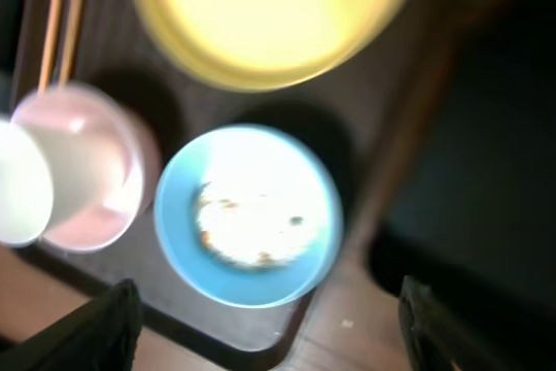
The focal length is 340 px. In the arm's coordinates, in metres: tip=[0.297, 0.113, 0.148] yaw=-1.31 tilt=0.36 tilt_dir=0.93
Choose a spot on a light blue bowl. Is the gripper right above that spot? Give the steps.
Light blue bowl: at (253, 149)
Where the gripper would land: (312, 201)
Offset right in the image: about -0.041 m
Offset up in the image: about 0.037 m
Image right, in the arm's axes = (cos(yaw), sin(yaw)) = (cos(-1.31), sin(-1.31)) = (0.258, -0.966)
Image up, in the arm's axes = (-sin(yaw), cos(yaw)) = (0.966, 0.258)
Move = offset right * image right + offset up * image up = -0.041 * (0.258, -0.966) + 0.037 * (0.966, 0.258) = (0.025, 0.049) m
Goal = tip + move = (0.297, 0.113) + (0.025, 0.049) = (0.322, 0.162) m
Distance to move = sqrt(0.025^2 + 0.049^2) = 0.055 m
Lined up (within 0.02 m)? 0.055 >= 0.02, so no
